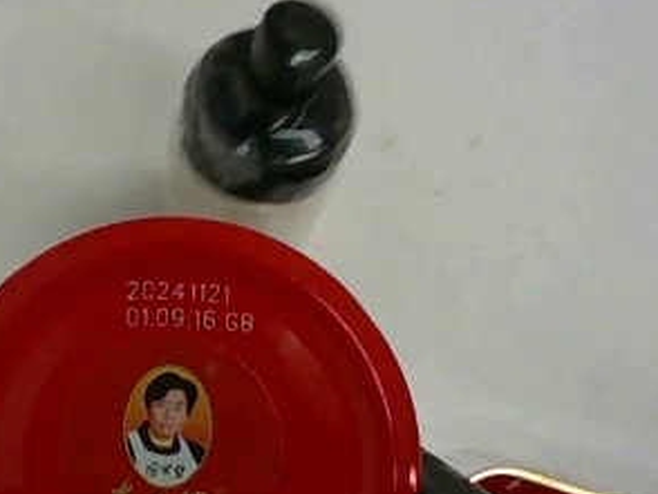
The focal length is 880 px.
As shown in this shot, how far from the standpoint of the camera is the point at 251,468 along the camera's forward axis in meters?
0.112

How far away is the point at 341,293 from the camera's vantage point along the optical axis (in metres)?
0.122

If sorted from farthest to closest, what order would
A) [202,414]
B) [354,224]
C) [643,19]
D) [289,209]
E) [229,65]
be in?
[643,19] → [354,224] → [289,209] → [229,65] → [202,414]

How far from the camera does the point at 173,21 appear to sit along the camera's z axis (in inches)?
17.07

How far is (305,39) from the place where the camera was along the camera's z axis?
267mm

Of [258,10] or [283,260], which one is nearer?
[283,260]

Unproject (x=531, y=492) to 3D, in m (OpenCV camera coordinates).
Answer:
(0.083, 0.102, 0.366)

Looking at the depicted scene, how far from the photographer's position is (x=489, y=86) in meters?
0.464

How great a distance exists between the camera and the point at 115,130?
1.314 feet

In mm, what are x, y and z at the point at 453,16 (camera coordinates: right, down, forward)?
(61, -116, 477)

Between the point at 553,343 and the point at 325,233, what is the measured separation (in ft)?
0.378

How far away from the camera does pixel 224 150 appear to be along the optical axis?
28.7 centimetres

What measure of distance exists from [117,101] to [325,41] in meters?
0.168

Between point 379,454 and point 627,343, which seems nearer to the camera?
point 379,454

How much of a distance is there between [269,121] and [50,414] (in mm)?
188

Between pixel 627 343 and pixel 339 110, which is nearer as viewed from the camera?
pixel 339 110

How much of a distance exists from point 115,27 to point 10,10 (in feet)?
0.165

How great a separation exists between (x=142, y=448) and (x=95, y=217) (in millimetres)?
284

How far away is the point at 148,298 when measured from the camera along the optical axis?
116 millimetres

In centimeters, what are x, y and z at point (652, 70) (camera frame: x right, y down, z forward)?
(16.5, -9.0, 49.5)

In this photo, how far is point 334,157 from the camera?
29.9cm

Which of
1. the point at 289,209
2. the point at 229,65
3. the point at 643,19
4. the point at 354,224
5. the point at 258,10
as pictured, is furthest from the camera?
the point at 643,19
